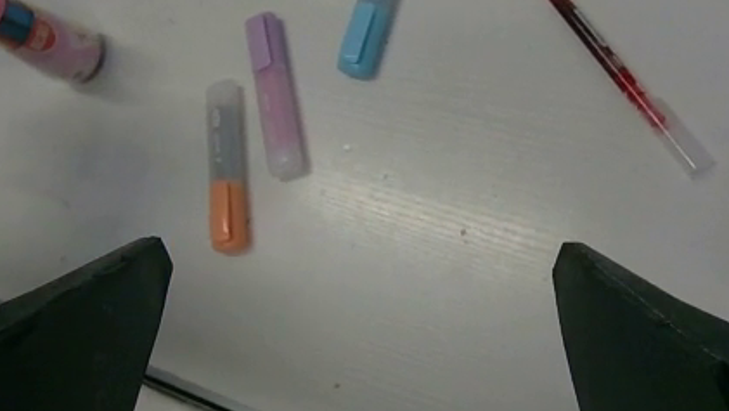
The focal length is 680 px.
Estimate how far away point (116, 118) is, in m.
0.513
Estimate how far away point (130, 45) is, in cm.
52.4
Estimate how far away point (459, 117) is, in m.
0.404
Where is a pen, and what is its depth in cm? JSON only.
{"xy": [658, 117], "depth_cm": 35.5}
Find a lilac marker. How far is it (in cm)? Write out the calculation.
Position in the image: (283, 134)
Opposite edges: (262, 15), (289, 179)
Size in the image = √((289 − 262)² + (179 − 15)²) = 166 px
Real size ≈ 11.5 cm
Distance = focal length × real size ÷ size in the image = 680 × 11.5 ÷ 166 = 47.1 cm
